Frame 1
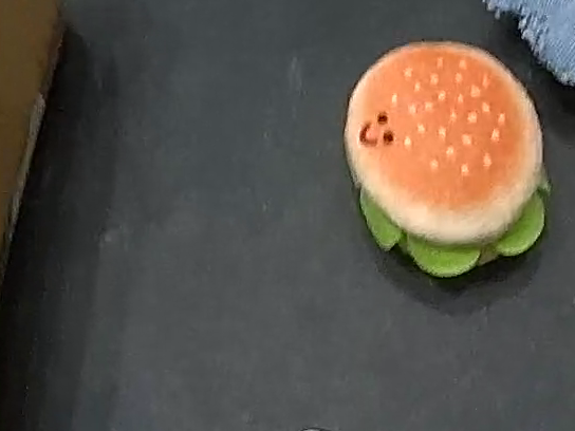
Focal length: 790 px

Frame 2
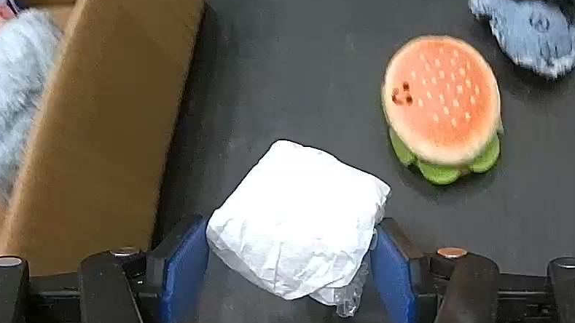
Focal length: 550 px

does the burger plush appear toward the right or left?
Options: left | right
right

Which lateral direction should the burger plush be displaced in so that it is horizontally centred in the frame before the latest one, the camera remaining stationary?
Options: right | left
left

